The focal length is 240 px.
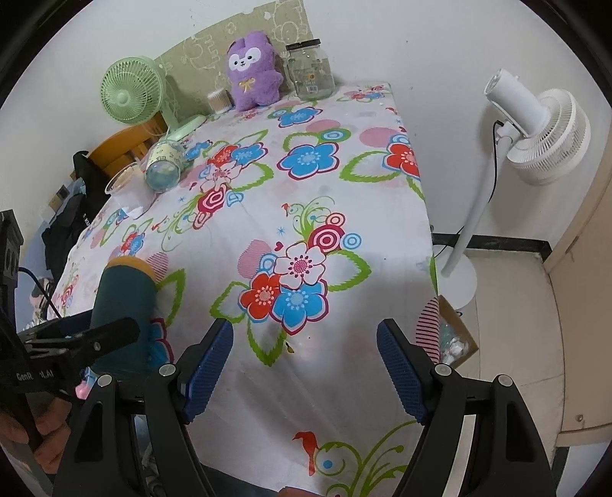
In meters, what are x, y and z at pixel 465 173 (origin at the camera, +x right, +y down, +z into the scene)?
(0.522, -0.282, 0.595)

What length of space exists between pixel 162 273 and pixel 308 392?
0.195m

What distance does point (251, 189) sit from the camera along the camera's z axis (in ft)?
0.859

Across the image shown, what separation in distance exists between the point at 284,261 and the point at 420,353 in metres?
0.130

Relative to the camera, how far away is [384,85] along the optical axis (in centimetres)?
41.2

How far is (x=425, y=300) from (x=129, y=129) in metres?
1.039

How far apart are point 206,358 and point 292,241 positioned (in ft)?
0.438

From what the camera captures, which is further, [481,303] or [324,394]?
[481,303]

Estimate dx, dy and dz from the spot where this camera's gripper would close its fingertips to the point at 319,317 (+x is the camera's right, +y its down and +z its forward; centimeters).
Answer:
(0.9, 0.1, 2.6)

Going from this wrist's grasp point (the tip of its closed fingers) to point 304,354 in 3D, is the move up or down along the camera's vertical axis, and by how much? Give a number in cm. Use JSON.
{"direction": "down", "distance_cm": 2.4}

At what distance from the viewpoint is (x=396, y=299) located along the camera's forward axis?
0.487 ft

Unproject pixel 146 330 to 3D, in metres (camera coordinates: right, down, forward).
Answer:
(-0.143, 0.064, 0.171)

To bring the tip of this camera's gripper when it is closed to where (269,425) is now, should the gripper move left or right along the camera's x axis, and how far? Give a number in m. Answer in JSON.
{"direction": "left", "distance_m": 0.023}

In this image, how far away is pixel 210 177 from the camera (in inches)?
12.38

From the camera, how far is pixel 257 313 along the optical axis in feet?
0.553

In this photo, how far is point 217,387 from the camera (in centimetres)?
14.1

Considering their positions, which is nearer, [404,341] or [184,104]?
[404,341]

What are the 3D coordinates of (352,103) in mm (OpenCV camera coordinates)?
(90, -297, 365)

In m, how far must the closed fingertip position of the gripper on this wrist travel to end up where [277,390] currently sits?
0.050

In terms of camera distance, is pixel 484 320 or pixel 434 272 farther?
pixel 484 320

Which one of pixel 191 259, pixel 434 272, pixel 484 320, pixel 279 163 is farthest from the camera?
pixel 484 320

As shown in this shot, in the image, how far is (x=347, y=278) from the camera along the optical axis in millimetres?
167

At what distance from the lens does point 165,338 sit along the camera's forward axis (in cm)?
17.5

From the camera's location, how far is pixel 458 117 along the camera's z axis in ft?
1.505

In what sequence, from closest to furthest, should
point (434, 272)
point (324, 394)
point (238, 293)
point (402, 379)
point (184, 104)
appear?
point (402, 379) < point (324, 394) < point (434, 272) < point (238, 293) < point (184, 104)

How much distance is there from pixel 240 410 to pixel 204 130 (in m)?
0.606

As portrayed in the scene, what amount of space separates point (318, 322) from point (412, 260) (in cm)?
8.3
